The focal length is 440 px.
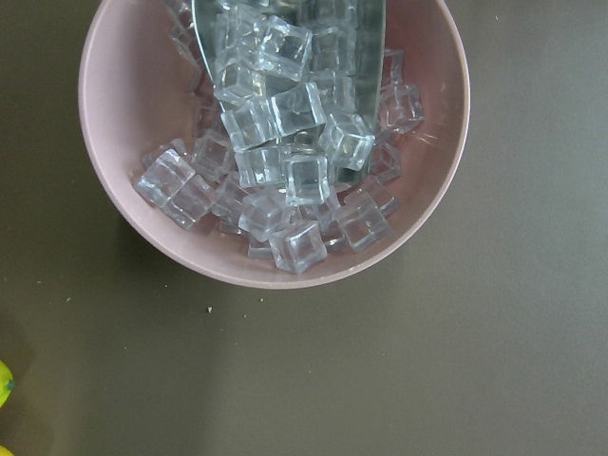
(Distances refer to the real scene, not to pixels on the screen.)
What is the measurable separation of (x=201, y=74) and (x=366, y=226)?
0.484ft

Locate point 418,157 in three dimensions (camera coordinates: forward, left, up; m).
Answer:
(0.269, -0.069, 0.043)

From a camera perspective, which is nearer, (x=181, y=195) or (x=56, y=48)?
(x=181, y=195)

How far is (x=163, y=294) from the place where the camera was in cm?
31.2

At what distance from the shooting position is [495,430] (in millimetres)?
322

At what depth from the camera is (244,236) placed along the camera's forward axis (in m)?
0.282

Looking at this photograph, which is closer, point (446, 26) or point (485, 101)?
point (446, 26)

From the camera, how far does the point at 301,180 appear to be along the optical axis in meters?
0.233

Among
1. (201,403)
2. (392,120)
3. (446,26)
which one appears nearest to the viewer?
(446,26)

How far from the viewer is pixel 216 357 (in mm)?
313

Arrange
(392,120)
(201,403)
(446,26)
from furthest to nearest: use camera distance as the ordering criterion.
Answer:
(201,403), (392,120), (446,26)

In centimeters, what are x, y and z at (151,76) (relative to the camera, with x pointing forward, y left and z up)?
(26.9, 9.4, 9.2)

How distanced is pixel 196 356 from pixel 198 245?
104mm

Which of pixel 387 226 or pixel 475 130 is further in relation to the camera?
pixel 475 130

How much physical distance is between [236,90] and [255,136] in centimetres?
2.6

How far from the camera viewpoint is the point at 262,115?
0.759 feet

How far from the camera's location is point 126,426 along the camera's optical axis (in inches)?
12.12

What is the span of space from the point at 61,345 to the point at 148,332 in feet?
0.200

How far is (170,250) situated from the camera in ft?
0.712

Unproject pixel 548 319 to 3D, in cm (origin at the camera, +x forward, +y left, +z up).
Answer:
(32.6, -18.1, -6.9)

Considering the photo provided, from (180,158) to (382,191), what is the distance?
119 millimetres

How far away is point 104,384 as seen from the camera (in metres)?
0.308

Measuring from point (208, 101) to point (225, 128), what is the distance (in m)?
0.066
